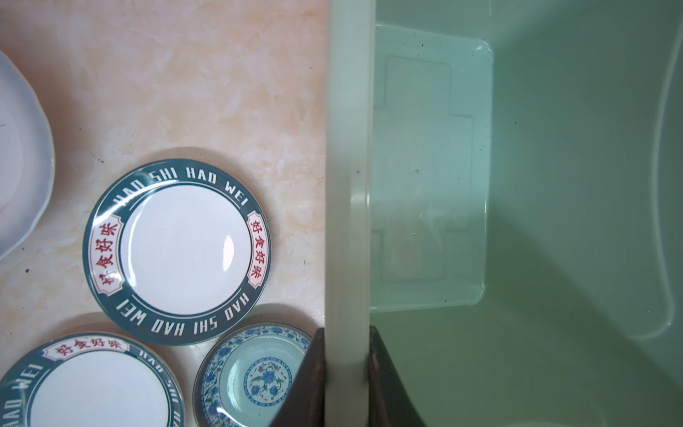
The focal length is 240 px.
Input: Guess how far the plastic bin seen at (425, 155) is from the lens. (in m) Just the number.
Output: 0.282
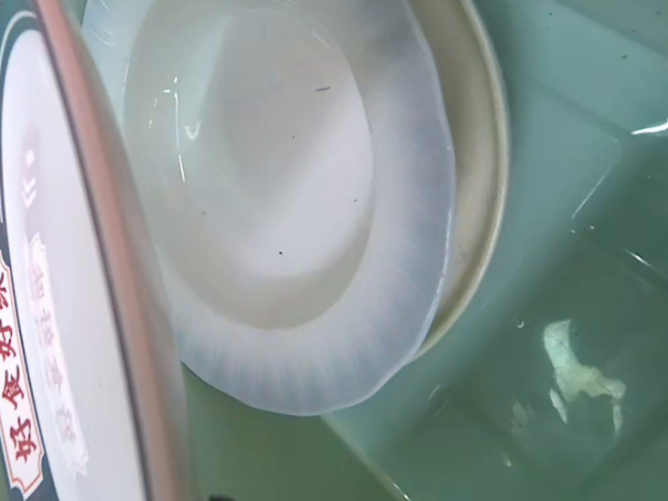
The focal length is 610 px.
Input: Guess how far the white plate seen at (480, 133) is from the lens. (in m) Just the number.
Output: 0.232
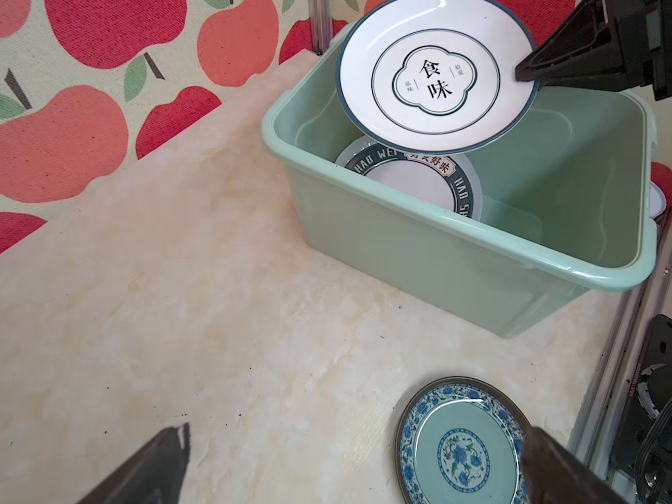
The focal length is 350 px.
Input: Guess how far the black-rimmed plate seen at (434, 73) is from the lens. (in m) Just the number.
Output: 0.298
